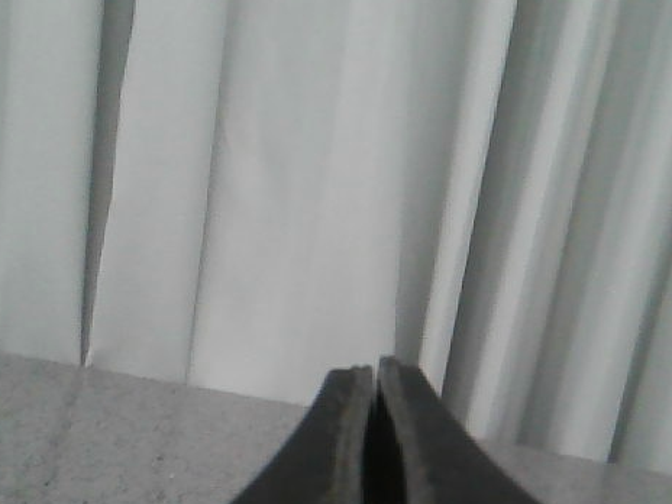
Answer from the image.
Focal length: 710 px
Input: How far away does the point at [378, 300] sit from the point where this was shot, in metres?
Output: Roughly 0.647 meters
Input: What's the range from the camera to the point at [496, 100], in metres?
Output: Roughly 0.628 meters
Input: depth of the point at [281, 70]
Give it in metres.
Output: Roughly 0.634 meters
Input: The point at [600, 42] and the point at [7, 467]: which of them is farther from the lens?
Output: The point at [600, 42]
